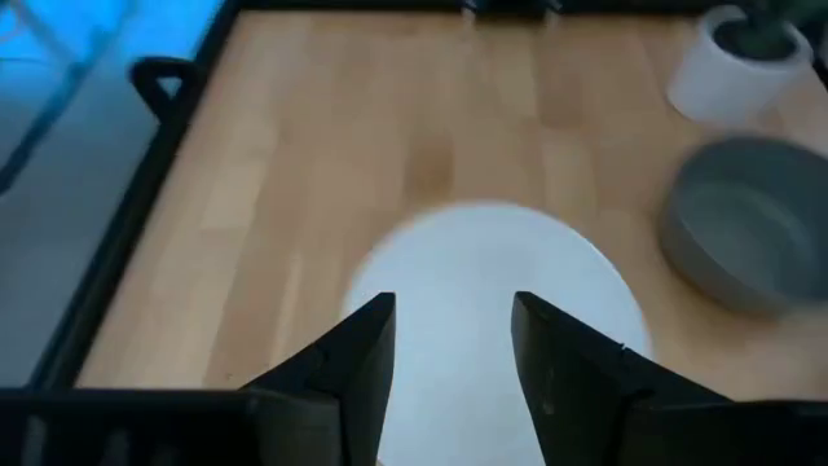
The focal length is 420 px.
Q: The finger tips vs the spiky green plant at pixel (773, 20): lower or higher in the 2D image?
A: In the 2D image, the finger tips appear lower than the spiky green plant at pixel (773, 20).
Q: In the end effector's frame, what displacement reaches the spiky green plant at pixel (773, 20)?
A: Move 296 mm right, 110 mm up and 306 mm forward.
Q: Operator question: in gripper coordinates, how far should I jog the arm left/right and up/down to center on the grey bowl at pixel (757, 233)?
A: In the gripper's frame, pointing the fingers straight at the grey bowl at pixel (757, 233) calls for a shift of 293 mm right and 68 mm down.
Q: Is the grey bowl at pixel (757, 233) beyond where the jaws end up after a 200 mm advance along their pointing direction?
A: Yep.
